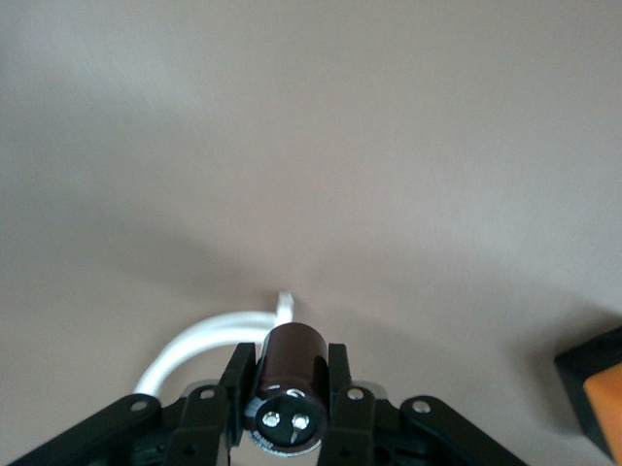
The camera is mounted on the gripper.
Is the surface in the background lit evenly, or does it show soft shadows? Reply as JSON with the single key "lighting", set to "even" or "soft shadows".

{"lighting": "soft shadows"}

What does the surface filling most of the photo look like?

Plain, smooth and greyish-beige

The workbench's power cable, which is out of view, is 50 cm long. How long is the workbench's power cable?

50 cm

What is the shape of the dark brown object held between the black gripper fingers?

Cylindrical

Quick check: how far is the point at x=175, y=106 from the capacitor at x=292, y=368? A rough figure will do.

I'd say 184 mm.

